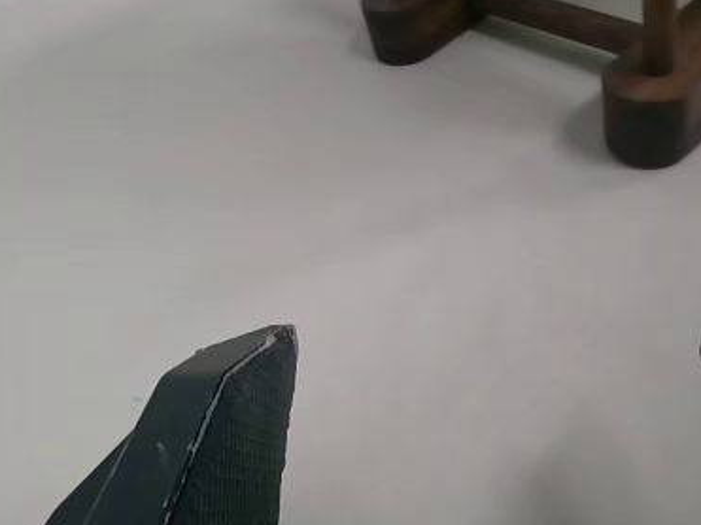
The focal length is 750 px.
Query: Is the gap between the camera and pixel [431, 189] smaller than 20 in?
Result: yes
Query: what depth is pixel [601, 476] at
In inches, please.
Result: 4.7
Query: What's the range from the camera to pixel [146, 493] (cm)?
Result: 6.5
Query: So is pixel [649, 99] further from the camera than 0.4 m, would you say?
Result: no
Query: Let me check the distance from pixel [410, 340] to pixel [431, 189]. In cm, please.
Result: 5.1
